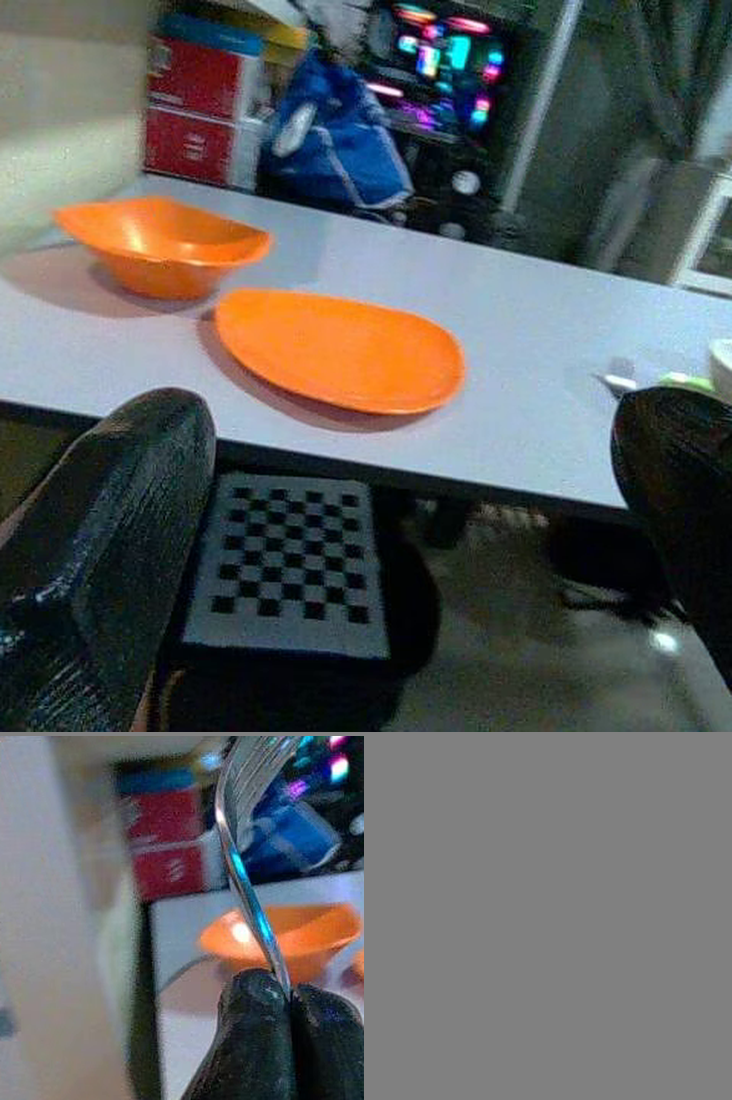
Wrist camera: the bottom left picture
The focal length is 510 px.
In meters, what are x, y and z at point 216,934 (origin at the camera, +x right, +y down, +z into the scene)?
(0.040, 0.020, 0.584)

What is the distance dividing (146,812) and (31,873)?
0.597 meters

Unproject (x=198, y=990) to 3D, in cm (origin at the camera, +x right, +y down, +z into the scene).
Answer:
(1.8, 7.7, 53.4)

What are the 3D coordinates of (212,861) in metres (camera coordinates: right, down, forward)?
(0.064, -0.114, 1.042)

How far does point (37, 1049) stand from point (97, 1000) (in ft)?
0.245

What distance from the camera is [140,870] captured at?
1.031m

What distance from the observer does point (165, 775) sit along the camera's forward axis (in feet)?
3.339

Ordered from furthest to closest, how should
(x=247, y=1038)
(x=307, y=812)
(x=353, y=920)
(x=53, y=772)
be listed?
(x=307, y=812), (x=353, y=920), (x=53, y=772), (x=247, y=1038)

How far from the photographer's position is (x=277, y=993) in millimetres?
85

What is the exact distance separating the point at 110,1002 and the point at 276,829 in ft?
2.343

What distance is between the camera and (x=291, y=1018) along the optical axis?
0.265ft

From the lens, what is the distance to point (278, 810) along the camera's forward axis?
1116 mm

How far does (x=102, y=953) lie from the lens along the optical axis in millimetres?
494

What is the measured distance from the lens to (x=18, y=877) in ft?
1.450

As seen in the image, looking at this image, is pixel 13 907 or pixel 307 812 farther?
pixel 307 812

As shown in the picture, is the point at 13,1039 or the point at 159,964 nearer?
the point at 13,1039

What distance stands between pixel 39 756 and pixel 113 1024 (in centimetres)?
24.1

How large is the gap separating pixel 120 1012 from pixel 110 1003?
0.149ft

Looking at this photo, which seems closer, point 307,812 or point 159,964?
point 159,964

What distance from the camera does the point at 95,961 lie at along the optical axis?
465mm

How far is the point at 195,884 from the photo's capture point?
104.5 cm

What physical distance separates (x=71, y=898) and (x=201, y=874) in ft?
2.014

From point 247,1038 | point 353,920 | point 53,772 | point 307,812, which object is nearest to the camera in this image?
point 247,1038
